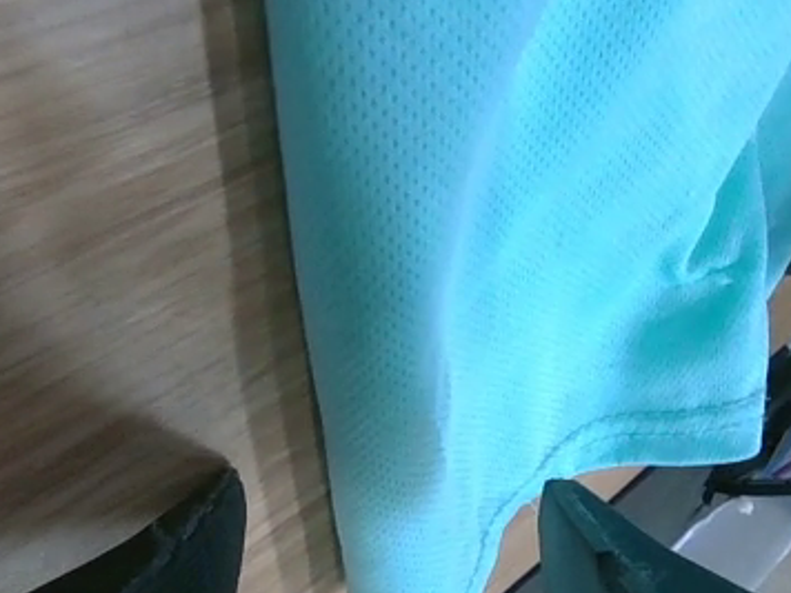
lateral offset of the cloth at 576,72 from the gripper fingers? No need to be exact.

3 centimetres right

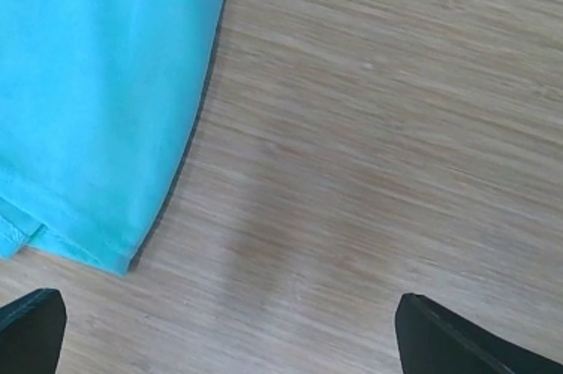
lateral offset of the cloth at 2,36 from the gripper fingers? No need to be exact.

11 centimetres left

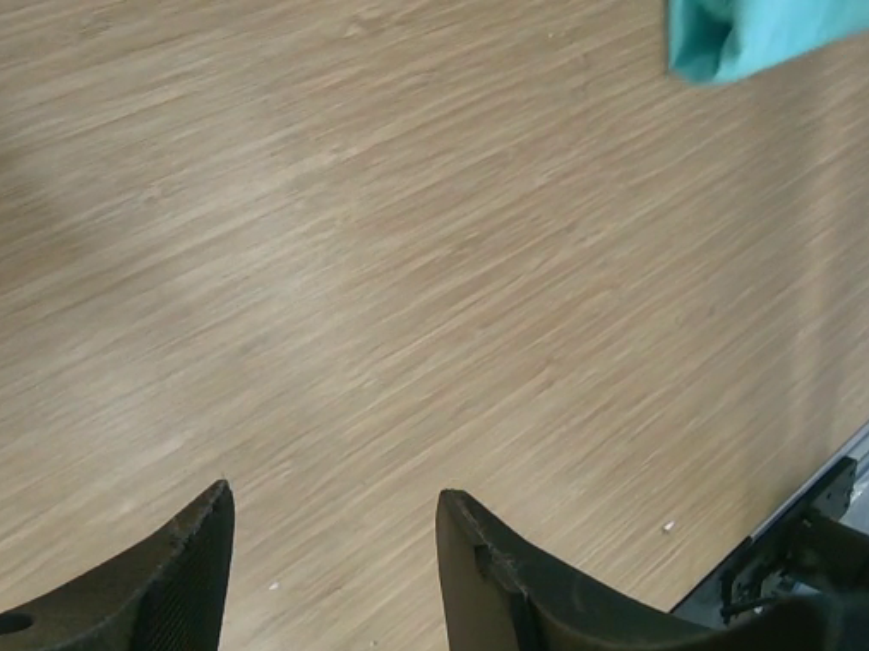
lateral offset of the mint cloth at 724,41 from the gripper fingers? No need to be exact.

17 centimetres right

